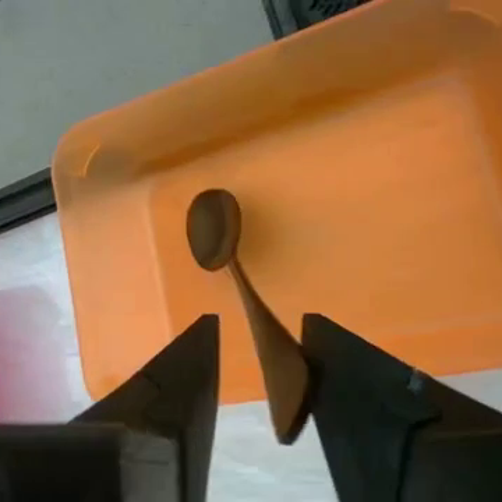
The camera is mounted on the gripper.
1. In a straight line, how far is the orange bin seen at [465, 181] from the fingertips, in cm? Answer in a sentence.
Distance from the claw tips to the orange bin seen at [465, 181] is estimated at 14.0 centimetres.
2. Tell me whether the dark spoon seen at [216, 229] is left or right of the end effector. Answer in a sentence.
Relative to the end effector, the dark spoon seen at [216, 229] falls on the left.
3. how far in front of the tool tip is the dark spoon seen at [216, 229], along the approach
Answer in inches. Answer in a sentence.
To be level with the dark spoon seen at [216, 229], the gripper must still advance 4.4 inches.
